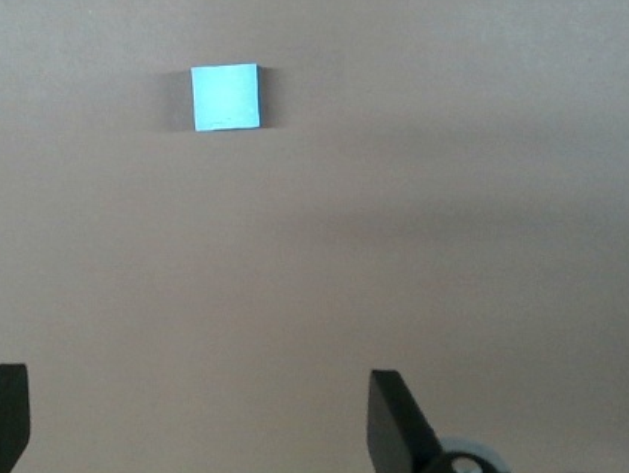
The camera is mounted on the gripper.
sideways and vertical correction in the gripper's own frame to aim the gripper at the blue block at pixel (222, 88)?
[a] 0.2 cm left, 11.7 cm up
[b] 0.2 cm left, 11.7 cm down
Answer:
[a] 0.2 cm left, 11.7 cm up
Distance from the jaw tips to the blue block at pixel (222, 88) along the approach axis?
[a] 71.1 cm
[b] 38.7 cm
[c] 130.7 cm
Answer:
[b] 38.7 cm
